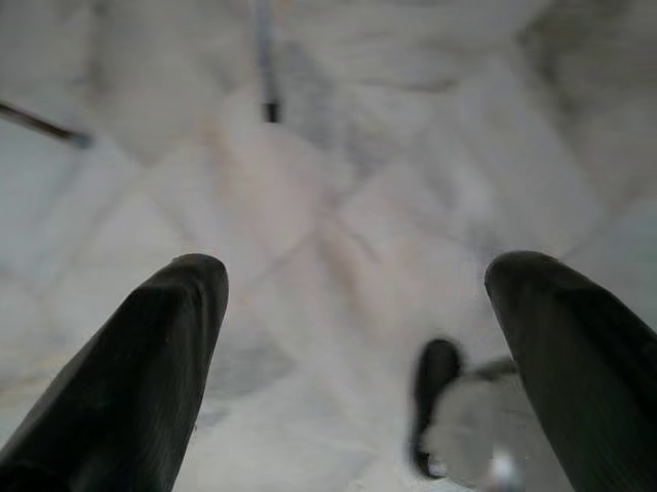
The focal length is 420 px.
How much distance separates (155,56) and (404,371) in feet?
2.480

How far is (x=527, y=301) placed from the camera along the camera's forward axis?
8.5 cm

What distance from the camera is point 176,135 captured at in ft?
2.614

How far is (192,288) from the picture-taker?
0.079 m

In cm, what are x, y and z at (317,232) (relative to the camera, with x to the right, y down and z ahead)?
(-1.9, -2.4, 64.5)

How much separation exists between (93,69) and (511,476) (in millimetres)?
965

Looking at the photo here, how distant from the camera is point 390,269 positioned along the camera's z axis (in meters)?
0.627

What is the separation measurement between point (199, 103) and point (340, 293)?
469 mm

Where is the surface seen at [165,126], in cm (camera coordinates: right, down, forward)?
(-31.7, -23.5, 80.6)

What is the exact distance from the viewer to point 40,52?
84.7cm

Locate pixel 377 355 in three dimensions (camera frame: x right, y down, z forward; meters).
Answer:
(0.070, 0.160, 0.619)

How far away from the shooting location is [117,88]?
2.718 ft

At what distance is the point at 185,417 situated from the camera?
0.241 feet

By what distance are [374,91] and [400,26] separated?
0.182 meters

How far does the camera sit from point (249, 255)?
0.657 m

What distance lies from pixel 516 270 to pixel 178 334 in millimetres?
71

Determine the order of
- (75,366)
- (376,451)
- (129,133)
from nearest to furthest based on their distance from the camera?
(75,366) → (376,451) → (129,133)

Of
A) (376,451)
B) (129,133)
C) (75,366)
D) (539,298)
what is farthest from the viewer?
(129,133)

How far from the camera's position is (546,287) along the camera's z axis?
80mm

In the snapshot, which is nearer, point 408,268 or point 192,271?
point 192,271

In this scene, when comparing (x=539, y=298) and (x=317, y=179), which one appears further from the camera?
(x=317, y=179)

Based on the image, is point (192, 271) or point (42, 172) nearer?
point (192, 271)

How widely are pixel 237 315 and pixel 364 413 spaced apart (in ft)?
0.792
